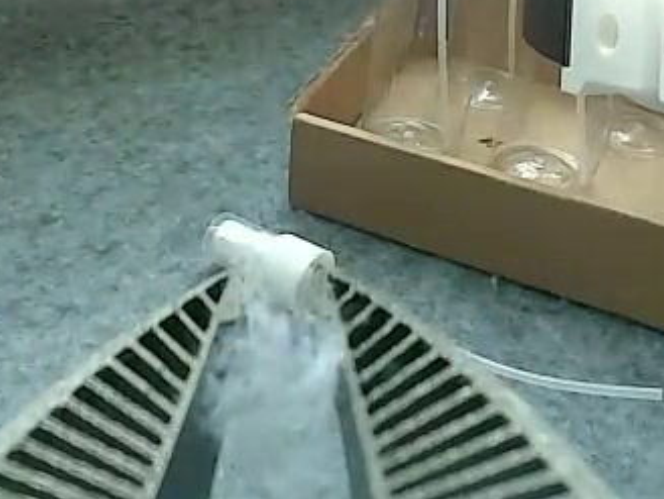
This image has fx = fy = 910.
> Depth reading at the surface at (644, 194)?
37.1 centimeters
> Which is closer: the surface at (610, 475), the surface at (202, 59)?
the surface at (610, 475)
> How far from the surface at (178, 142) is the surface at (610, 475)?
20.3 centimeters
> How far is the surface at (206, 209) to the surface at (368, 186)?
6.2 centimeters
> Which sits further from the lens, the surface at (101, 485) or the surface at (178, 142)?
the surface at (178, 142)
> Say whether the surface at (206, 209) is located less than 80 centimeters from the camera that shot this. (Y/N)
Y
